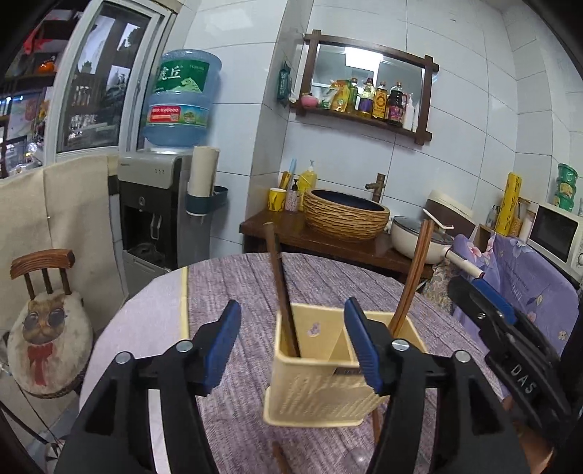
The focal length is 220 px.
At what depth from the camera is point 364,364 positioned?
0.267 ft

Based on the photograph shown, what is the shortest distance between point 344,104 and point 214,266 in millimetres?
966

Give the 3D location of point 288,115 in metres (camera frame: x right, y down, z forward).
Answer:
(-0.021, -0.707, 1.074)

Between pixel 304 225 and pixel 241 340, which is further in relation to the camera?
pixel 304 225

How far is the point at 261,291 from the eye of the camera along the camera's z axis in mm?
475

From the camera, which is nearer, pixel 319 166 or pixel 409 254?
pixel 409 254

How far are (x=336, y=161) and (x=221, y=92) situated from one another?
0.686 metres

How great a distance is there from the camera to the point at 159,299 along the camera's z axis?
366mm

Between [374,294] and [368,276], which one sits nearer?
[374,294]

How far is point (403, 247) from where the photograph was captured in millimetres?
796

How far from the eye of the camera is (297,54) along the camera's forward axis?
2.853 feet

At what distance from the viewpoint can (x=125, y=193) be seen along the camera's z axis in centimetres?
66.4

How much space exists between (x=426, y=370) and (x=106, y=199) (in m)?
0.999

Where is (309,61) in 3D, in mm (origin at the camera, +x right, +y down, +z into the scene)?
(97, -1007, 924)

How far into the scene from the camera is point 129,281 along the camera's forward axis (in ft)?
2.683

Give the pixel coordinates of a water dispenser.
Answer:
(171, 204)

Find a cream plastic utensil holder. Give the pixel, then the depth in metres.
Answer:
[321, 368], 0.153 metres

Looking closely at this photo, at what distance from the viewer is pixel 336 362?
0.152 meters

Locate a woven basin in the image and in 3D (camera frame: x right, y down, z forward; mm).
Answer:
(346, 218), at (196, -94, 794)

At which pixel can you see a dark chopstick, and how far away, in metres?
(280, 288), 0.195 metres

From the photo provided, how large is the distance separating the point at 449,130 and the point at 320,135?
760 millimetres
